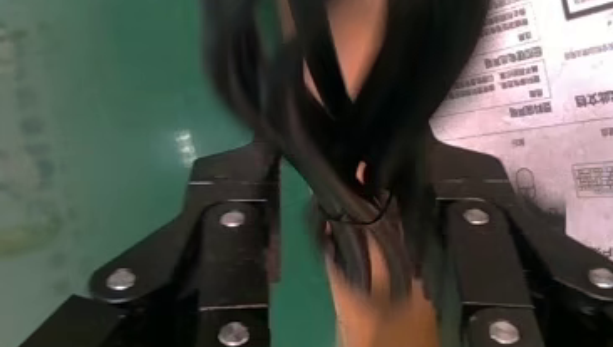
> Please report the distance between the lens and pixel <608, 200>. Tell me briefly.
9.5 inches.
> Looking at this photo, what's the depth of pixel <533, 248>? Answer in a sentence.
I'd estimate 4.6 inches.
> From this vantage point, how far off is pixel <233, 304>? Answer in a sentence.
Its depth is about 4.0 inches.
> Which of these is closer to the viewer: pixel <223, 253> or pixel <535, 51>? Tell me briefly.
Pixel <223, 253>, I think.
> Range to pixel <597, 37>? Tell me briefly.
Maybe 9.1 inches.
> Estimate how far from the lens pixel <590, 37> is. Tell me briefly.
9.2 inches from the camera.
